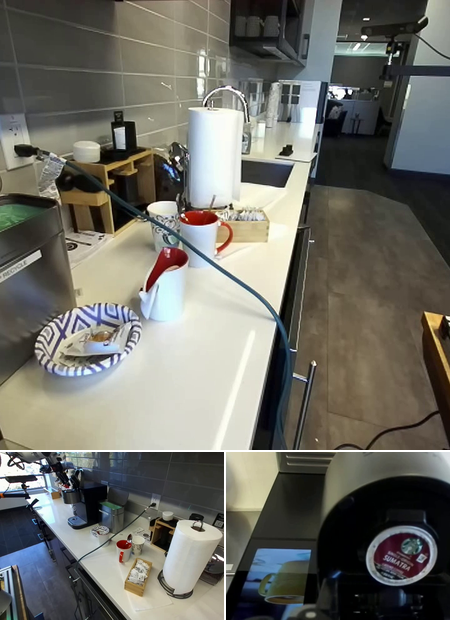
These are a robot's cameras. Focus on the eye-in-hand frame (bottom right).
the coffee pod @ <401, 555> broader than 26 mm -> Yes.
